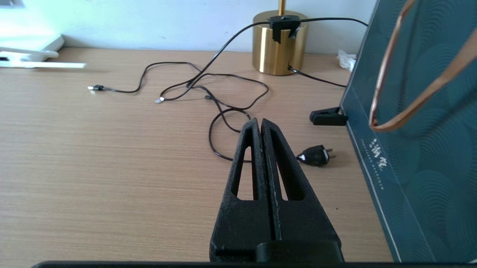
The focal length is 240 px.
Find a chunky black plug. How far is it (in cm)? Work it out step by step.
Position in the image: (316, 155)
Opposite edges: (302, 151), (329, 159)
Size in pixels = √((329 - 302)² + (159 - 151)²) = 28 px
True size ≈ 4.1 cm
Depth = focal length · true size / size in pixels = 240 · 4.1 / 28 = 35.1 cm
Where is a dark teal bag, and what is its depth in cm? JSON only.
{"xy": [417, 149], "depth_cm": 24.9}
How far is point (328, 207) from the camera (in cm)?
32.3
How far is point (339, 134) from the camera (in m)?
0.423
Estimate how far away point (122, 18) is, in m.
0.596
